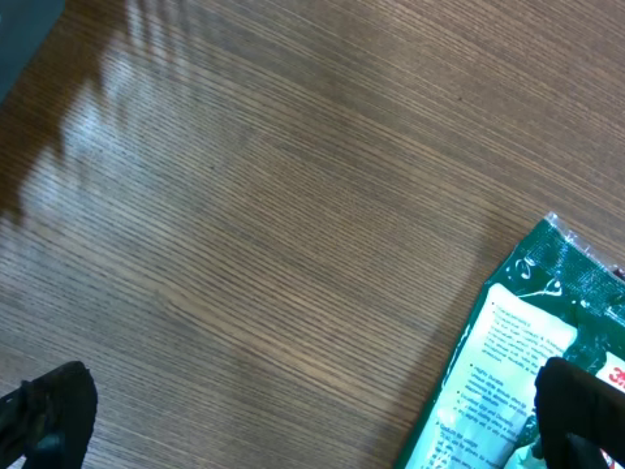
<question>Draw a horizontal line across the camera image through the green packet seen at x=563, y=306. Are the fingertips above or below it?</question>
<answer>below</answer>
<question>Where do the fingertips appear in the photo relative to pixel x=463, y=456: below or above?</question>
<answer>above</answer>
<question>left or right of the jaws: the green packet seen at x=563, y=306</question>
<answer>right</answer>
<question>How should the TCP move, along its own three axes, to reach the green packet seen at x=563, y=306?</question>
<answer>134 mm to the right, 63 mm down, 118 mm forward</answer>
